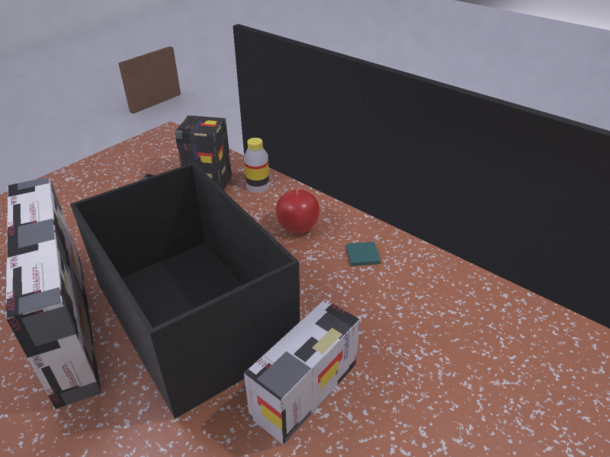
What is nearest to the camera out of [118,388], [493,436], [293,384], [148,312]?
[293,384]

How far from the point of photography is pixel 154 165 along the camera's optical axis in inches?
45.38

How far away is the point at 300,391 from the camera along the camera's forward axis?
0.61 meters

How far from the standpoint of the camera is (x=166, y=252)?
0.89 metres

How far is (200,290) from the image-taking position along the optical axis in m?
0.84

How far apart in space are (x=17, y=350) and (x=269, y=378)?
411 mm

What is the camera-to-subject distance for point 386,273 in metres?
0.88

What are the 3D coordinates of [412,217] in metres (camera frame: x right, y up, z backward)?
(0.271, 0.028, -1.276)

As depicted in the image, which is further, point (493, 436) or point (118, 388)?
point (118, 388)

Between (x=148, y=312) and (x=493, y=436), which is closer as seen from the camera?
(x=493, y=436)

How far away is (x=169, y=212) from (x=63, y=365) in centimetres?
30.4

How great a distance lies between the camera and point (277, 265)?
69.4 cm

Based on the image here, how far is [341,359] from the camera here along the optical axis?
0.67 m

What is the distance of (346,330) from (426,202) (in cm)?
64.9

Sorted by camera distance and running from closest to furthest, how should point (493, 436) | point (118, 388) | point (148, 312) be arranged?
point (493, 436) → point (118, 388) → point (148, 312)

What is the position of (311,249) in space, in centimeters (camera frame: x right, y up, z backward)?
(1.2, -3.8, -92.6)

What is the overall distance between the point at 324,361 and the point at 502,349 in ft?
0.96

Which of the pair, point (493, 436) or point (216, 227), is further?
point (216, 227)

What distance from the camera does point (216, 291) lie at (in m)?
0.84

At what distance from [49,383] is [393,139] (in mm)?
870

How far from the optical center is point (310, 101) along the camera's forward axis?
131.6 centimetres

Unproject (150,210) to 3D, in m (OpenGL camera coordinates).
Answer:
(-0.252, 0.029, -0.829)

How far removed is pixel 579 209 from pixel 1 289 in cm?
105.4
